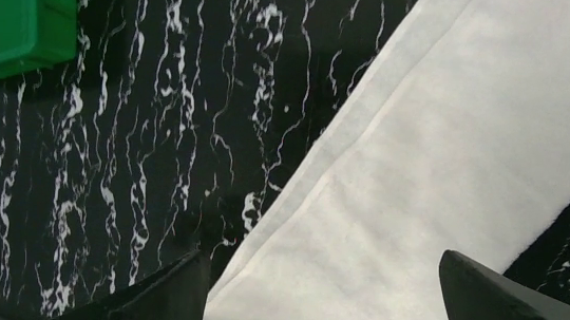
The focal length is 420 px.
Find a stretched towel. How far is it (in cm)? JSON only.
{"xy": [517, 77], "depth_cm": 31.6}
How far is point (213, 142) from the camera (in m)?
0.441
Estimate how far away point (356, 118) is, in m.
0.371
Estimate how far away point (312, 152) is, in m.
0.388
